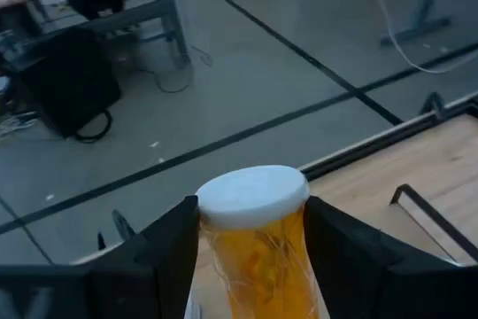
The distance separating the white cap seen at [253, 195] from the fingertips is 1.0 centimeters.
